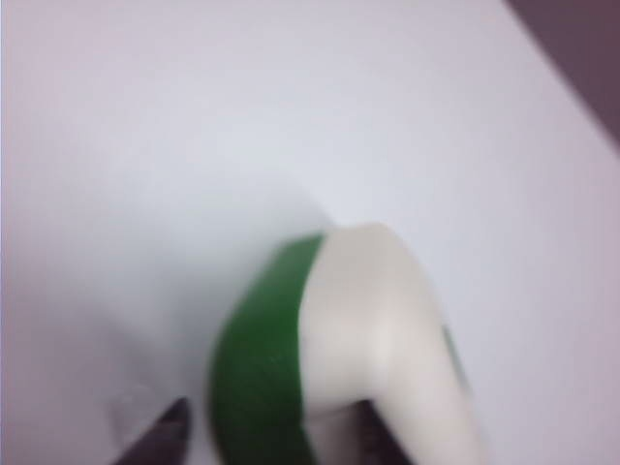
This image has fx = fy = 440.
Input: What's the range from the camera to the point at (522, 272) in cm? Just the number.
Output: 25.3
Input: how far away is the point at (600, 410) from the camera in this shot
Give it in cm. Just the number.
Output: 26.2
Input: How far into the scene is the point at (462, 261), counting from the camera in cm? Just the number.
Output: 23.6
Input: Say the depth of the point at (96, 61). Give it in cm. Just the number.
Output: 17.2
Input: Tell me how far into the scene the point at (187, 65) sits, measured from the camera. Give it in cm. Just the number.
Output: 18.7
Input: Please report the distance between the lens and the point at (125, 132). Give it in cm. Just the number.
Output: 17.4
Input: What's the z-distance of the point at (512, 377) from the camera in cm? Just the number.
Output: 23.9
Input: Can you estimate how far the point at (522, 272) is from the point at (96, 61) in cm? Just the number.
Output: 23.6
